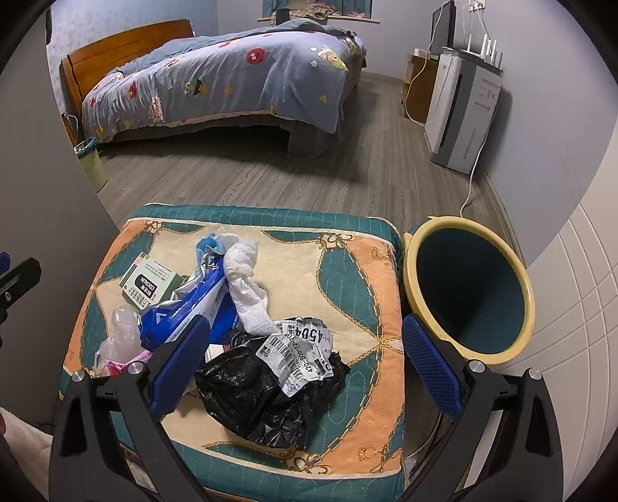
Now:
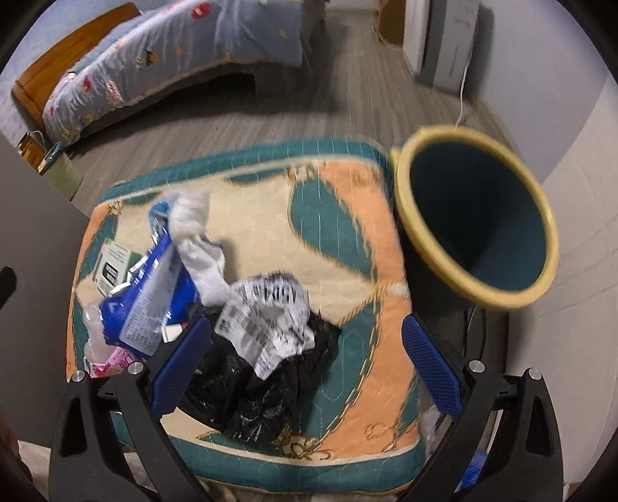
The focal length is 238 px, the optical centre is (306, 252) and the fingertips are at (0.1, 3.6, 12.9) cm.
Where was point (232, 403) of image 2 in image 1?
[259, 414]
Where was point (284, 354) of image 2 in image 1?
[309, 378]
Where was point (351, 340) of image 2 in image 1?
[356, 378]
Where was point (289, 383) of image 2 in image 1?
[310, 402]
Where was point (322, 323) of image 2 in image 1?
[338, 360]
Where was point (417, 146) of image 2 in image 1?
[428, 230]
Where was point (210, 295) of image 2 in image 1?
[255, 326]
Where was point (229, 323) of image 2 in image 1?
[269, 349]
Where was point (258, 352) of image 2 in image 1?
[287, 375]
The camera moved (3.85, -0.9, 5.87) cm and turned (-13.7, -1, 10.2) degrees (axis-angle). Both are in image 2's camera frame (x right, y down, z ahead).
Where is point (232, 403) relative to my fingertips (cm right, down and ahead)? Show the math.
In image 1: (259, 414)
Lens distortion: too large to triangulate
Depth: about 14.7 cm
Right of the camera: about -5.6 cm
Down from the camera: about 11.4 cm
From the fingertips = (right, down, depth) - fingertips = (-5.6, 11.4, 14.7) - (0.1, 3.6, 12.9) = (-5.7, 7.8, 1.8) cm
Between the fingers? no
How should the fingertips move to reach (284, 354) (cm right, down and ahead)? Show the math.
In image 1: (309, 378)
Lens distortion: too large to triangulate
Depth: about 16.1 cm
Right of the camera: about -1.6 cm
Down from the camera: about 7.3 cm
From the fingertips = (right, down, depth) - fingertips = (-1.6, 7.3, 16.1) - (0.1, 3.6, 12.9) = (-1.7, 3.7, 3.2) cm
Between the fingers? no
